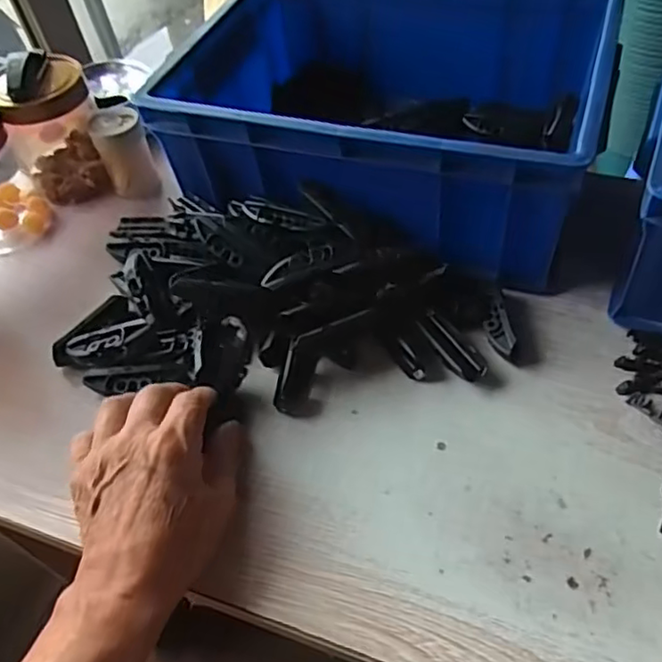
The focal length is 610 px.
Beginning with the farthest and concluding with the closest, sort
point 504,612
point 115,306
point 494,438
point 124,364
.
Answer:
point 115,306, point 124,364, point 494,438, point 504,612

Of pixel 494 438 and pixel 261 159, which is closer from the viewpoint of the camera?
pixel 494 438

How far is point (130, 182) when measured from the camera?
603mm

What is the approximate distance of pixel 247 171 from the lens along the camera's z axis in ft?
1.603

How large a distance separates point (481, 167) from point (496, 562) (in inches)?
9.87

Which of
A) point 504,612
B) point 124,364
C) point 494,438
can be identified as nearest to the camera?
point 504,612

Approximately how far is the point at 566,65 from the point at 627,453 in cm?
35.4

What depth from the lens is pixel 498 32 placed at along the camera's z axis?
0.575 metres

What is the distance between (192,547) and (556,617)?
20.8cm

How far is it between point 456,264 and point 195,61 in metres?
0.283

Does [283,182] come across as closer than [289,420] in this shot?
No

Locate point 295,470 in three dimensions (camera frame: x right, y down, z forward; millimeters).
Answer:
(-23, 93, 404)

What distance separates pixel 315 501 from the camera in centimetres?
39.1

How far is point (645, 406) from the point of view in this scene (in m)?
0.400

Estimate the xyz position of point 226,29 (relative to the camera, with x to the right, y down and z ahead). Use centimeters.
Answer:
(-9.2, -26.8, 56.1)

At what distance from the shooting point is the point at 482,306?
45.4 cm

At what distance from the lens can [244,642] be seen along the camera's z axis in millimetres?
1040

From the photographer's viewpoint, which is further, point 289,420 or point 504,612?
point 289,420

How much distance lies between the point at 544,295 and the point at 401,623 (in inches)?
10.71

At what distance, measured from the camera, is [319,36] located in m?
0.642

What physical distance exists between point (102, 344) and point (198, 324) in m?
0.069

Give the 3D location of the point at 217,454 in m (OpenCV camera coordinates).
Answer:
(-0.072, 0.080, 0.393)

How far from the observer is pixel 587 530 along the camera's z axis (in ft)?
1.178
